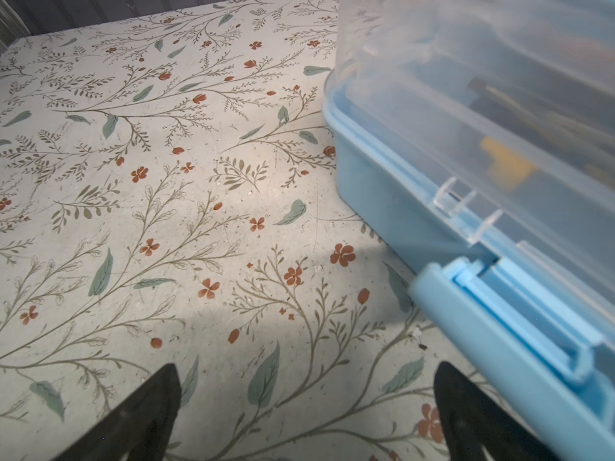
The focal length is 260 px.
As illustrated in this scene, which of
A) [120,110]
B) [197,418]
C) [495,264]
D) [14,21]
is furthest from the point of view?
[14,21]

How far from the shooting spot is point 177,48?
0.344m

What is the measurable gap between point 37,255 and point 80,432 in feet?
0.453

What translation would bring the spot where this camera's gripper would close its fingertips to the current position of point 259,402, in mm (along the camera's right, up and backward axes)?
(-25, -36, -46)

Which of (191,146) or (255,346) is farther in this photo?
(191,146)

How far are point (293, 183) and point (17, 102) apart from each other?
381mm

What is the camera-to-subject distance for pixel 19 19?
43.4 cm

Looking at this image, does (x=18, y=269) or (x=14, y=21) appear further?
(x=14, y=21)

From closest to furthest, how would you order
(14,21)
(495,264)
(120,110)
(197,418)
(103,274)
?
1. (495,264)
2. (197,418)
3. (103,274)
4. (120,110)
5. (14,21)

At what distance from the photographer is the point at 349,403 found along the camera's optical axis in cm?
13.6

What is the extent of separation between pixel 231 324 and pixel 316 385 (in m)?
0.061

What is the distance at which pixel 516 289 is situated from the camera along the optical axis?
0.271 feet

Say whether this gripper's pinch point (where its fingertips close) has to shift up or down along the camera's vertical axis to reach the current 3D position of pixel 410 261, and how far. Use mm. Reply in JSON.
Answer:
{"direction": "up", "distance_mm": 33}

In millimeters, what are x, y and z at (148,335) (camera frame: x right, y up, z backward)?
(-100, -62, -162)

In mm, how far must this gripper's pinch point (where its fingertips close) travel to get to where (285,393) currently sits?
57

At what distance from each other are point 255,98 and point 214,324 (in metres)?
0.216

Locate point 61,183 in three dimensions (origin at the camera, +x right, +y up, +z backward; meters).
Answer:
(-0.230, 0.041, -0.239)

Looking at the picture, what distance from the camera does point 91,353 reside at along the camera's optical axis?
16.0 cm

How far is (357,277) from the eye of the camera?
168 mm

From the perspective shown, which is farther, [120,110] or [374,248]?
[120,110]

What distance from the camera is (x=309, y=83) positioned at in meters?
0.277

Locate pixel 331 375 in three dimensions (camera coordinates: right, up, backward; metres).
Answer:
(0.013, -0.075, -0.143)

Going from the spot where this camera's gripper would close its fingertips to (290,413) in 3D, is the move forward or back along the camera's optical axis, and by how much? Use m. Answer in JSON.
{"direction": "forward", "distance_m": 0.042}

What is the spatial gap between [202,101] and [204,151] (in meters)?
0.074

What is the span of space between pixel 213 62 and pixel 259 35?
73 mm

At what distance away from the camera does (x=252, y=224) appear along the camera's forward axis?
0.196 metres

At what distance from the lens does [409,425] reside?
0.423 ft
